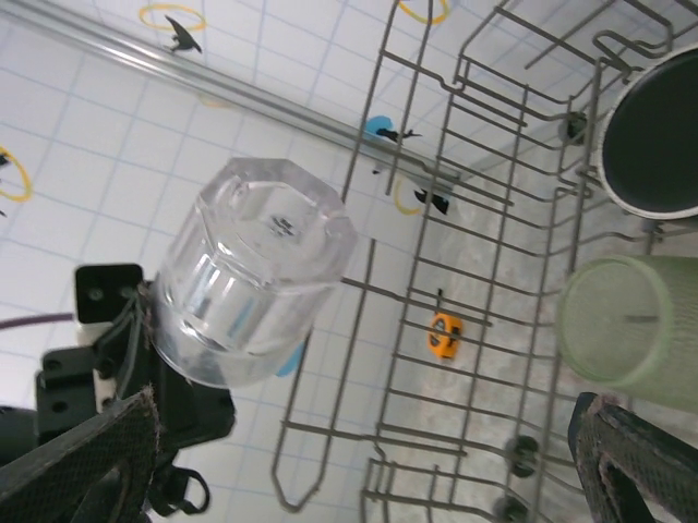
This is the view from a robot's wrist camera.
Which of the green cup or the mug would a wiper moving upward from the image's bottom border reach sooner?

The green cup

Pulling the mug to centre it in the picture: is the leading edge its right or left side?

Left

With columns numbered from the right edge, is the column shift that would bring the mug to the centre negative or positive?

Positive

If this photo were rotated 180 degrees, which would then sit nearer the bottom edge, the green cup or the mug?

The mug

If the gripper slid straight sideways into the green cup, which side of the green cup, as the camera sees it, would not take the hit, left or right?

Right

